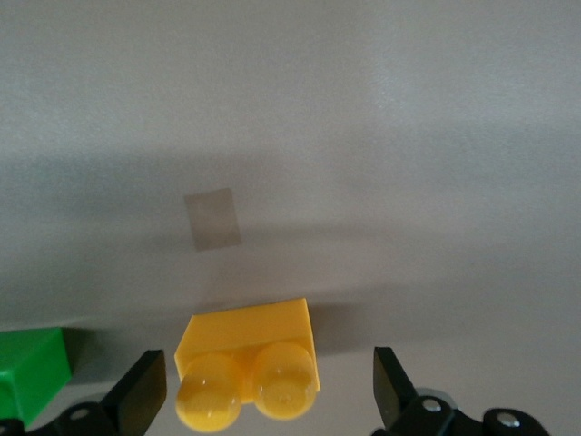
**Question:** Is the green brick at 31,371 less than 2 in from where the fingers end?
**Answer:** nope

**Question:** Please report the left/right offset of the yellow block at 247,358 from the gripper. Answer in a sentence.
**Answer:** The lateral shift required before the jaws line up with the yellow block at 247,358 is 1.1 cm left.

